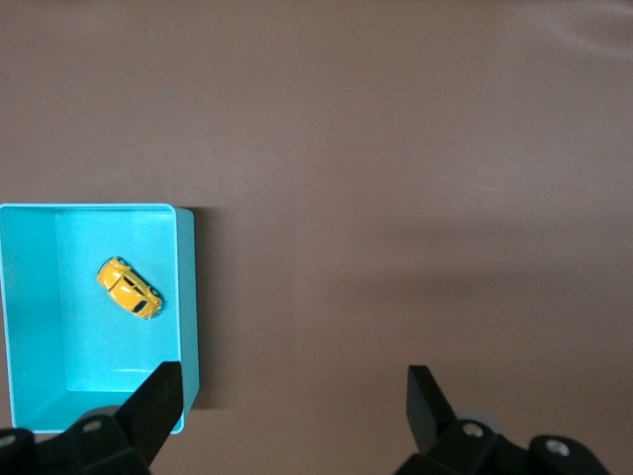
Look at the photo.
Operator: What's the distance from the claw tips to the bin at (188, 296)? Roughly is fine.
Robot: 45cm
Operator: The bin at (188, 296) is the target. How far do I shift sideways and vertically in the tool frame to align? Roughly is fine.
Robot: left: 19cm, down: 5cm
